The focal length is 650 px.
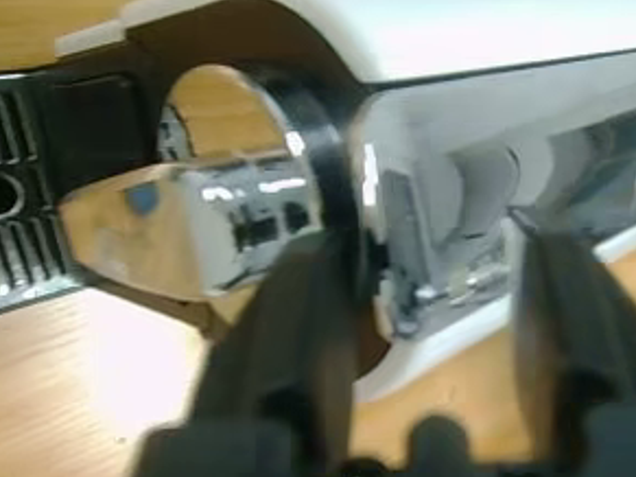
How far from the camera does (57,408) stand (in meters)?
0.297

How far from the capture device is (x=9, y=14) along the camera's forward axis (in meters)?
0.272

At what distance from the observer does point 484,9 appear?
14.0 cm

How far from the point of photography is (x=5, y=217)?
254 mm

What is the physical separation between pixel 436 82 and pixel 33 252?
7.47 inches

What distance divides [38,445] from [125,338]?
0.184ft

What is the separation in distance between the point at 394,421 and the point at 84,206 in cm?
32.9

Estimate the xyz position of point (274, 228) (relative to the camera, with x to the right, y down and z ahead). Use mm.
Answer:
(-8, -2, 131)

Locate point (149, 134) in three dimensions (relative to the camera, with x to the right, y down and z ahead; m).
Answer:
(-0.046, -0.029, 0.190)

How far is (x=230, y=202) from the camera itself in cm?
13.0

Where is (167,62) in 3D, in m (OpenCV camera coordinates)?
(-0.036, -0.043, 0.168)

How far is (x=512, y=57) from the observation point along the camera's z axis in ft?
0.457

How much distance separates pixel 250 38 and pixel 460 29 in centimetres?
4.3

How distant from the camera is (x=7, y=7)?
0.271 m

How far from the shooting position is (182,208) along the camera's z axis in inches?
5.21

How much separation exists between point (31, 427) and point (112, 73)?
0.170 m

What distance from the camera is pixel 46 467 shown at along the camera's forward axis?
29.6 cm
